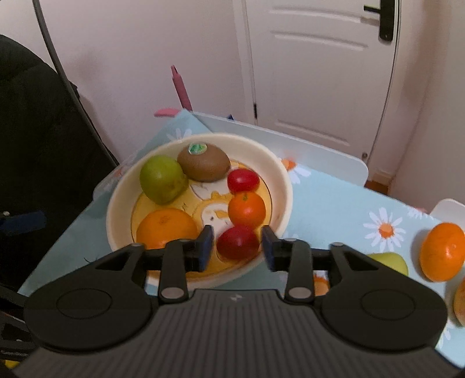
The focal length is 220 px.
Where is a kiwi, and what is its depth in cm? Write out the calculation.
Location: (203, 163)
Opposite edges: (203, 143), (203, 182)
Apparent size = 182 - 143 = 39 px
Real size ≈ 4.6 cm
Depth = focal length · real size / apparent size = 220 · 4.6 / 39 = 25.9 cm
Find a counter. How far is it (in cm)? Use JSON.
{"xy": [328, 209], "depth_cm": 22.1}
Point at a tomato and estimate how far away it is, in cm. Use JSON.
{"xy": [237, 246], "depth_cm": 14.2}
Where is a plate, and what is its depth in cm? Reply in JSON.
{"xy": [286, 186], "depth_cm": 20.8}
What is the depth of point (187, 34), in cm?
76.3
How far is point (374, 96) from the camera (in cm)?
84.2
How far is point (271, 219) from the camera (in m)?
0.21
